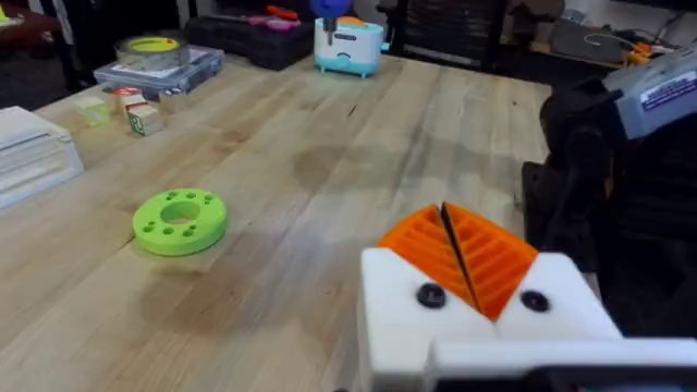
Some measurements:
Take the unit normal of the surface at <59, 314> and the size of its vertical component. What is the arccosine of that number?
Around 0°.
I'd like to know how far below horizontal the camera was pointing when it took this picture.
Around 36°.
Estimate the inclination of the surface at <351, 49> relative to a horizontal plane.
Around 85°.
